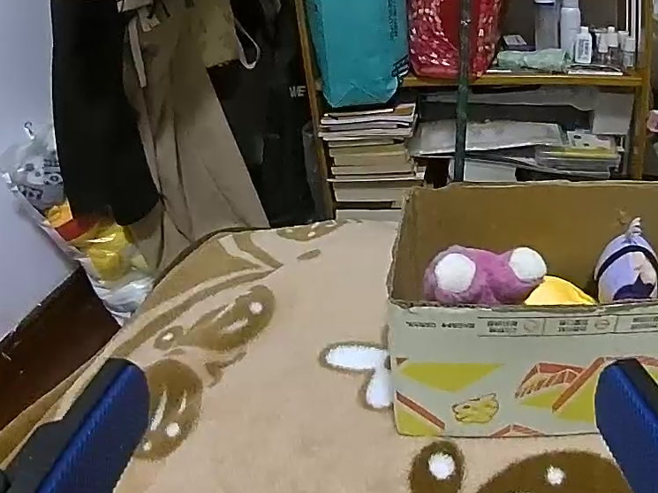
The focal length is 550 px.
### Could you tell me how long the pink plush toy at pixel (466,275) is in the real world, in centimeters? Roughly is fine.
~6 cm

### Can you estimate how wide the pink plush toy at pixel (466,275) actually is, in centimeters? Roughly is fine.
~3 cm

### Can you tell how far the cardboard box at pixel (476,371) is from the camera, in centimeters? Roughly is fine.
~29 cm

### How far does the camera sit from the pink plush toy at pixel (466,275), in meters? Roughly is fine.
~0.27 m

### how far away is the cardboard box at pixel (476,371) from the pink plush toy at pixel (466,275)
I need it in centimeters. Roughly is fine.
~6 cm

